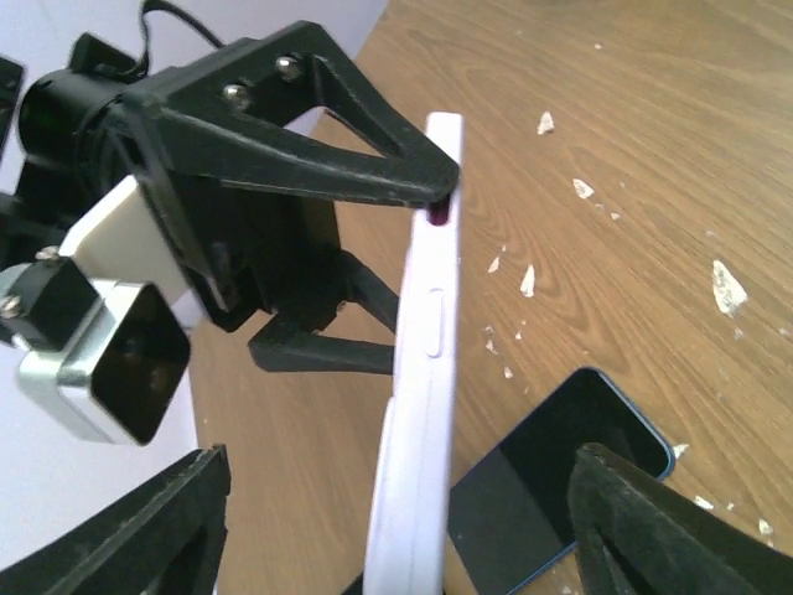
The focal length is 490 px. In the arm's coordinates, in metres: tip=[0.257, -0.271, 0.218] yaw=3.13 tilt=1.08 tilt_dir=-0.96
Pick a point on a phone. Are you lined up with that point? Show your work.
Phone: at (511, 527)
Spot straight below the gripper: (398, 476)
Offset right in the image ≈ -0.116 m, after correcting for the viewing angle (in raw pixels, the point is right of the landing spot)
Offset up in the image ≈ -0.027 m
Image right, in the arm's axes = (cos(yaw), sin(yaw)) = (cos(3.13), sin(3.13)) = (-1.000, 0.012)
Image up, in the arm's axes = (-sin(yaw), cos(yaw)) = (-0.012, -1.000)
Move = offset right × image right + offset up × image up = -0.116 × (-1.000, 0.012) + (-0.027) × (-0.012, -1.000) = (0.116, 0.026) m
Goal = tip + move = (0.257, -0.271) + (0.116, 0.026) = (0.373, -0.245) m
Length of the move = √(0.116² + 0.026²) = 0.119 m
Lined up (within 0.02 m)? 0.119 ≥ 0.02, so no
